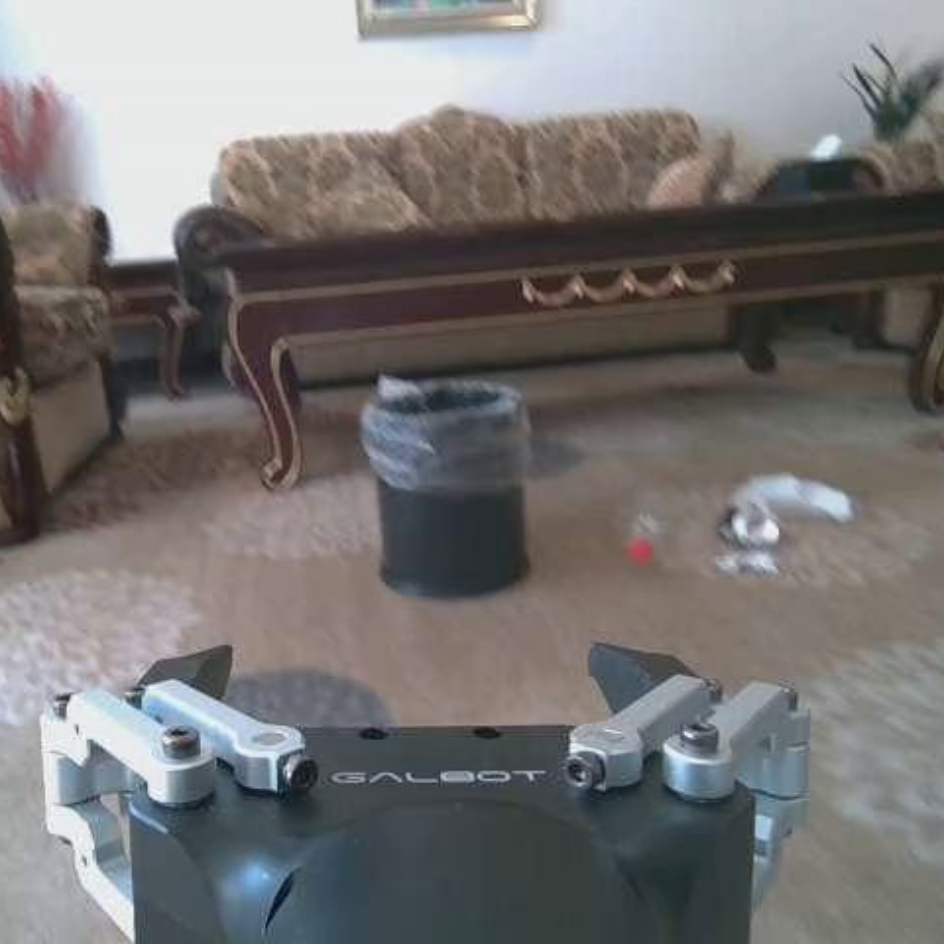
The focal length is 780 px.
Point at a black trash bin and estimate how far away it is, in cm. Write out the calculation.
Location: (445, 443)
Edge pixels: (378, 489), (522, 489)
Apparent size = 522 − 378 = 144 px
True size ≈ 19.8 cm
Depth = focal length × true size / apparent size = 780 × 19.8 / 144 = 107.2 cm
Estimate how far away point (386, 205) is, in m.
3.04
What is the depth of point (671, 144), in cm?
325.0
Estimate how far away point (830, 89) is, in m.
3.58
